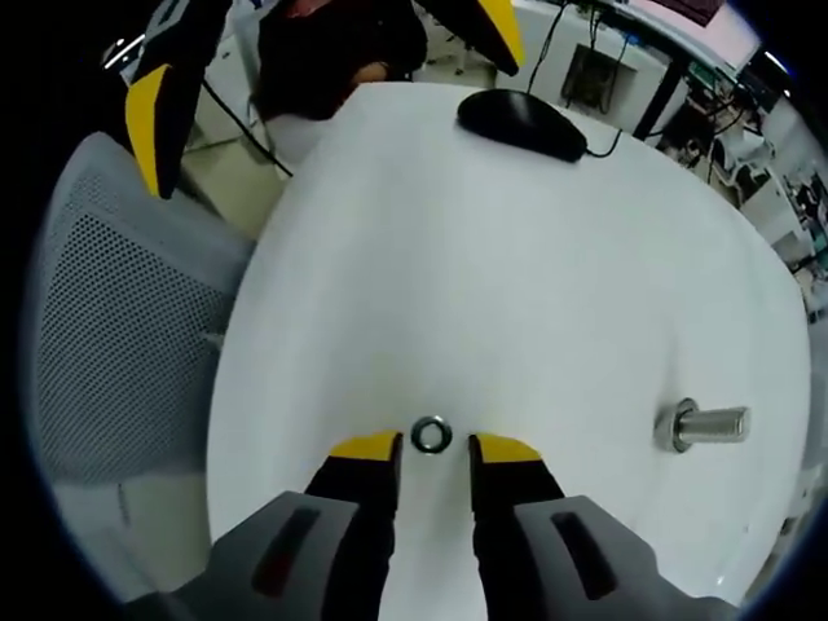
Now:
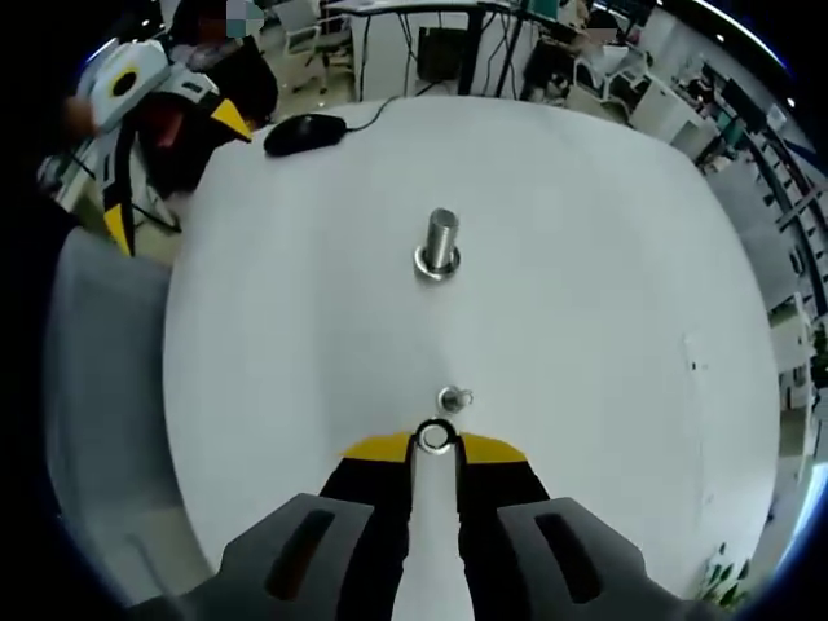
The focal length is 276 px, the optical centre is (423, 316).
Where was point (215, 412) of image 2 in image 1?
hidden
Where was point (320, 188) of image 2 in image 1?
[561, 229]
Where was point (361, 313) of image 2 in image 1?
[588, 479]
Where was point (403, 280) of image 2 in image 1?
[640, 439]
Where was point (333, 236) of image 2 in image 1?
[581, 336]
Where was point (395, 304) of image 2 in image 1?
[624, 472]
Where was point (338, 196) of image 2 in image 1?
[588, 260]
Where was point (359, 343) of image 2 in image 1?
hidden
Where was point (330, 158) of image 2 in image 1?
[568, 182]
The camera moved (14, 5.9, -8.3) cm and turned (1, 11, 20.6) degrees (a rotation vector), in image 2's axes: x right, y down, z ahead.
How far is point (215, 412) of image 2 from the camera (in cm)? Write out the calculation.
Same point in image 1: hidden, so can't triangulate
Depth by eye ≈ 17.3 cm
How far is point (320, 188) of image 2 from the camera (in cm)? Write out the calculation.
Same point in image 1: (561, 229)
Lens distortion: too large to triangulate
Depth by eye ≈ 24.9 cm
